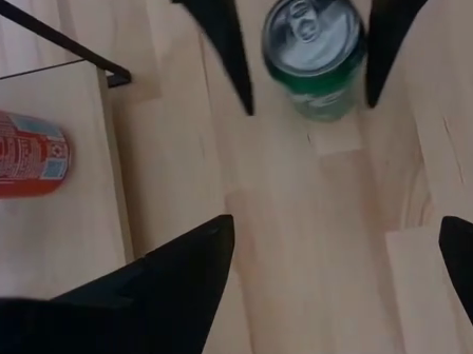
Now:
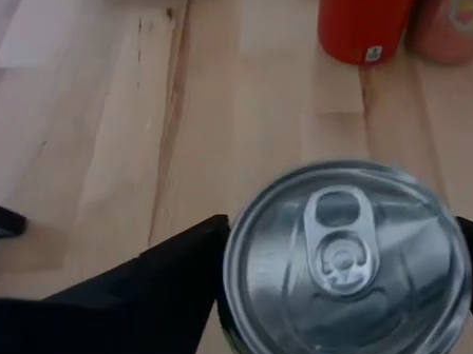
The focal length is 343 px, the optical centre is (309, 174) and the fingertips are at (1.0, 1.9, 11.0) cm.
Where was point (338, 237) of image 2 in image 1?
[305, 22]
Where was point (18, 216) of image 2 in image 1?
[125, 70]
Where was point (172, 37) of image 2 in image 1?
out of view
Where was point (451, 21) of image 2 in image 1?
out of view
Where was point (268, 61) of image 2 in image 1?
out of view
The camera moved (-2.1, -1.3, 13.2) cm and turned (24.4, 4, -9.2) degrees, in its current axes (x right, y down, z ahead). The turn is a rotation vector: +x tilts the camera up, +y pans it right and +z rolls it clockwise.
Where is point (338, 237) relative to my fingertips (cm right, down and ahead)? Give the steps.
Match in image 1: (305, 22)
Lens distortion: small
With the camera's turn undone = (305, 22) rotated by (-24.4, -4, 9.2) degrees = (293, 176)
Disparity in y = 176 - 237 = -61 px
Pixels from centre = 176 - 174 = 2 px
Depth = (focal length × move down - pixels from centre × move ahead) / disparity = (343 × (-1.3) - 2 × 13.2) / (-61) = (-445.9 - 26.4) / (-61) = -472.3 / (-61) = 7.7 cm
Right of the camera = (x - centre x) × depth / focal length = (338 - 309) × 7.7 / 343 = 0.7 cm
Down from the camera = (y - centre y) × depth / focal length = (237 - 174) × 7.7 / 343 = 1.4 cm
From the fingertips = (right, down, depth) - fingertips = (0.7, 1.4, 7.7) - (1.0, 1.9, 11.0) = (-0.3, -0.5, -3.3) cm
Between the fingers? maybe
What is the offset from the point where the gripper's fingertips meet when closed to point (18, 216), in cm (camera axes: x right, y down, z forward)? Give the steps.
Match in image 1: (125, 70)
Lens distortion: small
With the camera's turn undone = (125, 70) rotated by (-24.4, -4, 9.2) degrees = (111, 188)
Disparity in x = 111 - 18 = 93 px
Pixels from centre = 111 - 309 = -198 px
Depth = (focal length × move right - pixels from centre × move ahead) / disparity = (343 × (-2.1) - (-198) × 13.2) / 93 = (-720.3 - (-2613.6)) / 93 = 1893.3 / 93 = 20.4 cm
Right of the camera ≈ -17.6 cm
Down from the camera ≈ 2.6 cm
From the fingertips = (right, down, depth) - fingertips = (-17.6, 2.6, 20.4) - (1.0, 1.9, 11.0) = (-18.6, 0.7, 9.4) cm
Between the fingers? no
